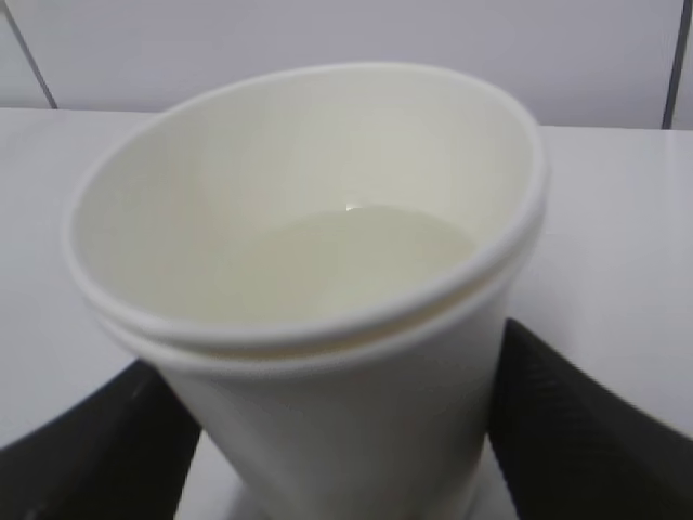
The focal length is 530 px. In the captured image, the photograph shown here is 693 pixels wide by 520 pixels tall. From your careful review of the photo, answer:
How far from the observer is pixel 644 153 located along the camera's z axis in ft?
0.738

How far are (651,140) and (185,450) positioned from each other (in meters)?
0.223

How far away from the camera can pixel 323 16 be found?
28.4cm

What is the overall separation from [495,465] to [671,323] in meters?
0.069

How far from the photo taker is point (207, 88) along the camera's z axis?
1.135ft

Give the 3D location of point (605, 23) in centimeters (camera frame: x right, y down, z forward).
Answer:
(11.3, -9.5, 23.5)

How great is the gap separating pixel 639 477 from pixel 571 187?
0.541ft

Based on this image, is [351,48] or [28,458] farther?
[351,48]

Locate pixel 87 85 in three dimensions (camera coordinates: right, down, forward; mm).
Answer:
(-188, -112, 385)

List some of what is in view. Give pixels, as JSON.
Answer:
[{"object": "cup", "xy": [315, 249]}]

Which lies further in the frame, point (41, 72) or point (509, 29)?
point (41, 72)

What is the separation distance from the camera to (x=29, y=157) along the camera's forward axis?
335 mm

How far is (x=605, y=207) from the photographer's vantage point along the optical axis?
0.202 metres

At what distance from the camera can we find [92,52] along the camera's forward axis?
0.363 m

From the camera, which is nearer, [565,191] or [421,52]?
[565,191]

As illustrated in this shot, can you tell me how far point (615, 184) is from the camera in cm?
21.1

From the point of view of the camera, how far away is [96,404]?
0.275ft

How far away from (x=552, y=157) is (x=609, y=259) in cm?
6.8
